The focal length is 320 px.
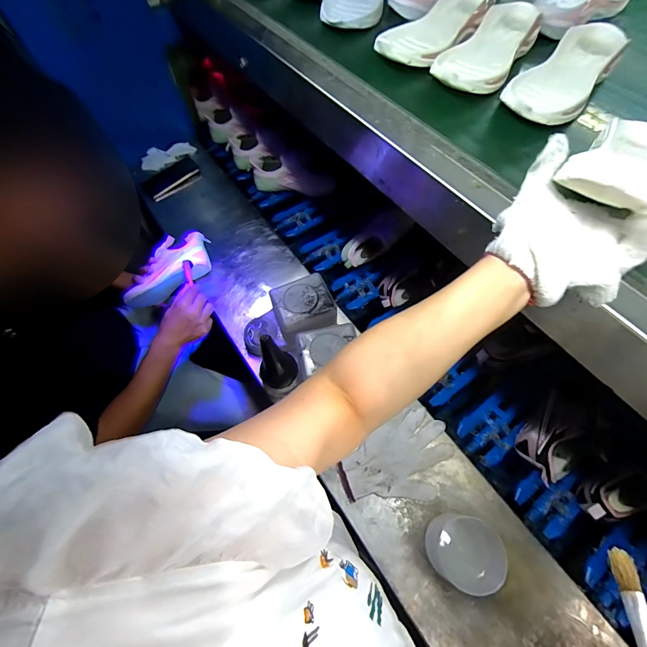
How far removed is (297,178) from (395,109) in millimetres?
501

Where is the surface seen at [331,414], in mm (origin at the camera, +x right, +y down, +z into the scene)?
(6, 75, 267)

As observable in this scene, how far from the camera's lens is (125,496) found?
0.411 ft

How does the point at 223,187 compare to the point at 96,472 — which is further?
the point at 223,187

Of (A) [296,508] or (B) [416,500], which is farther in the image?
(B) [416,500]

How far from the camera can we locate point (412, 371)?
0.281 m

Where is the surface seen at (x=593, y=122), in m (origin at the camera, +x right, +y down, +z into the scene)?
(0.346, -0.257, 0.413)

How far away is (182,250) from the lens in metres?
0.732

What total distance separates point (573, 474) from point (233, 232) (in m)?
0.907

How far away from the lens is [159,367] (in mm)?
632

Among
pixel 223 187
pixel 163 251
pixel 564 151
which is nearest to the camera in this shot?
pixel 564 151

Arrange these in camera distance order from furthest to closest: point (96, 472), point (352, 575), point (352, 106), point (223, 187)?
point (223, 187), point (352, 106), point (352, 575), point (96, 472)

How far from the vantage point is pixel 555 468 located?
1.854 ft

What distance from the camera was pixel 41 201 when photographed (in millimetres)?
564

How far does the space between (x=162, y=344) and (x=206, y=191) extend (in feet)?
1.696

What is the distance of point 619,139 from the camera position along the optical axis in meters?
0.368

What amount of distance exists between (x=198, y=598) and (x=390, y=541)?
0.483 metres

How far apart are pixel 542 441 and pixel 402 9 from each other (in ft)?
2.624

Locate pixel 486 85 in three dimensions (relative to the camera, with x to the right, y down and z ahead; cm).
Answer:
(21.5, -31.5, 42.6)

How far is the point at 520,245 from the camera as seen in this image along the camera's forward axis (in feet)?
0.907

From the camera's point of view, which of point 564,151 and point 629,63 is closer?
point 564,151

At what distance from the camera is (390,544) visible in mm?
529

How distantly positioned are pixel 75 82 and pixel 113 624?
1.031 meters
